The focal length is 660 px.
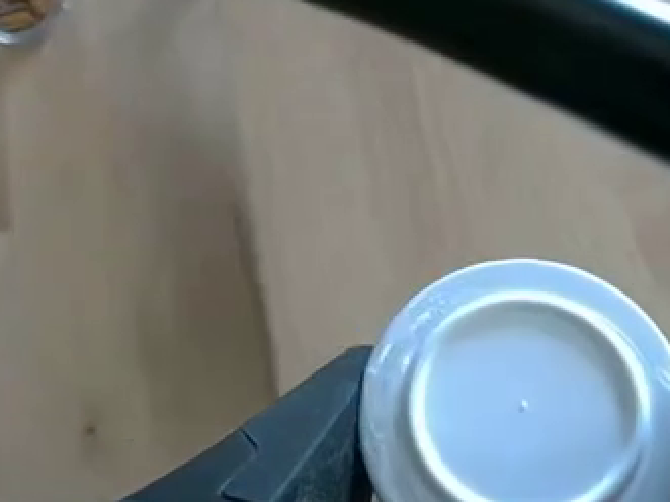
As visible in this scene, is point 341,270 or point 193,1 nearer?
point 341,270

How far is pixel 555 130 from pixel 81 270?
0.194 metres

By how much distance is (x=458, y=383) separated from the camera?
85 mm

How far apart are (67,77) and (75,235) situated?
0.266 feet

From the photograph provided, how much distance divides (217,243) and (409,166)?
3.59 inches

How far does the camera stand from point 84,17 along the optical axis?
0.337m

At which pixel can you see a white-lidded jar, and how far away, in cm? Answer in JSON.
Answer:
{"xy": [523, 407], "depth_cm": 8.2}

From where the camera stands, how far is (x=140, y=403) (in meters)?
0.258

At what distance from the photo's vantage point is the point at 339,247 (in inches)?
8.85

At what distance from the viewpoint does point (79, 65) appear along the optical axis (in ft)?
1.067

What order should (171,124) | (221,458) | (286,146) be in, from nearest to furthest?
(221,458) → (286,146) → (171,124)

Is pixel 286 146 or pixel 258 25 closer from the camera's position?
pixel 286 146

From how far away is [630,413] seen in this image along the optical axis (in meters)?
0.079

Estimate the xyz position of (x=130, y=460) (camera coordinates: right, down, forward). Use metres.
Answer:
(-0.072, 0.076, 0.250)

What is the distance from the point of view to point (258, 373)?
257 millimetres

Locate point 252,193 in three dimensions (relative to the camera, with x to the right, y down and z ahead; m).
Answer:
(-0.028, -0.020, 0.238)

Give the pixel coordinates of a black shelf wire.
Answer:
(604,65)

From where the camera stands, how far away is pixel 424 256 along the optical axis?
219mm

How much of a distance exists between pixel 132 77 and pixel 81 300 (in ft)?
0.351
